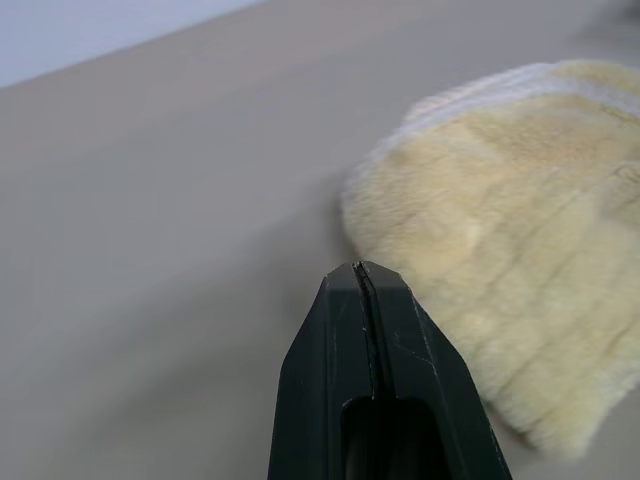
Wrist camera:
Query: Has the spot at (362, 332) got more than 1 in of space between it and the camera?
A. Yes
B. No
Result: A
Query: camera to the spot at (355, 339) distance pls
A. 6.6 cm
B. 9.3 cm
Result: A
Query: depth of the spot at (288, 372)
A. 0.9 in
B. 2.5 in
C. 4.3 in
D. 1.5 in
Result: B
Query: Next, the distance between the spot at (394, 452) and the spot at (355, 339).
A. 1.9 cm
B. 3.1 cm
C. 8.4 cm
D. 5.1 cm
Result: A
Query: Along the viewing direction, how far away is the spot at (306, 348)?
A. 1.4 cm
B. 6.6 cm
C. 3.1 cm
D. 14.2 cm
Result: B
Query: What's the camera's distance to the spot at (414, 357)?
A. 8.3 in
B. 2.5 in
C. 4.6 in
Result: B
